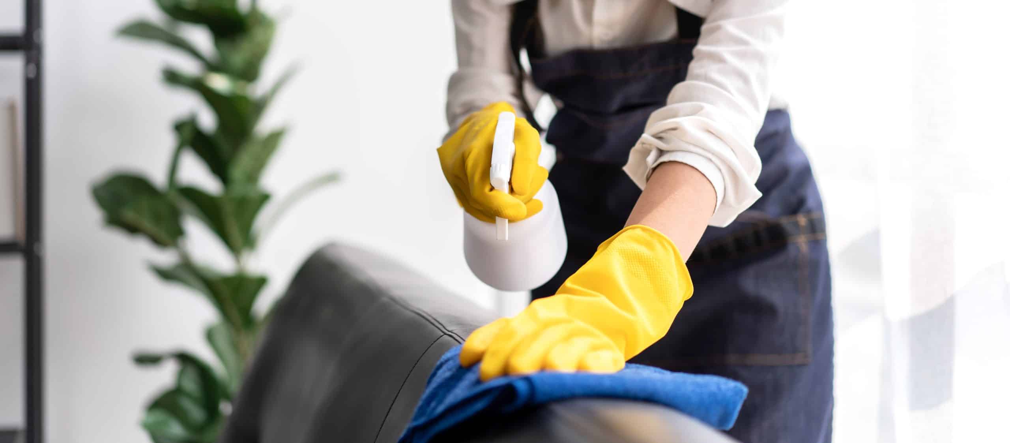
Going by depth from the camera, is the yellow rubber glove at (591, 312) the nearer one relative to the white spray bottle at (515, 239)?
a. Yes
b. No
a
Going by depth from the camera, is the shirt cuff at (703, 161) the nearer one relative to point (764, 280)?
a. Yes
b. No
a
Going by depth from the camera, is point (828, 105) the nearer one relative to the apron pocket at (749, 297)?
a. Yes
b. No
b
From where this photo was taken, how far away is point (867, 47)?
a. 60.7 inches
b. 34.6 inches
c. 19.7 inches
a
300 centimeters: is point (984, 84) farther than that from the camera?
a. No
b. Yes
a
